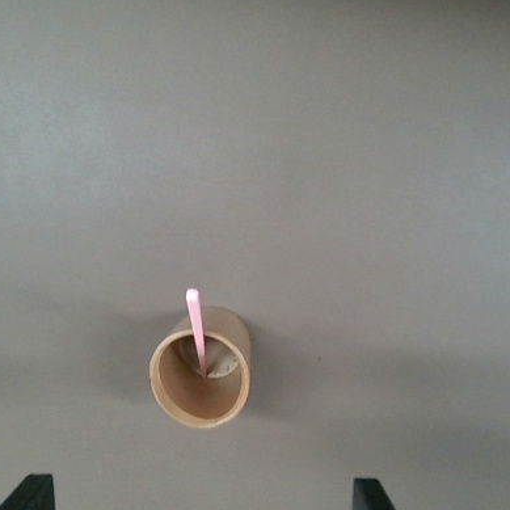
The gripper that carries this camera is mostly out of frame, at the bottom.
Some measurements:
**Question:** how far r the fingers from the holder seen at column 201, row 378
Use centimetres.
**Answer:** Distance is 35 centimeters.

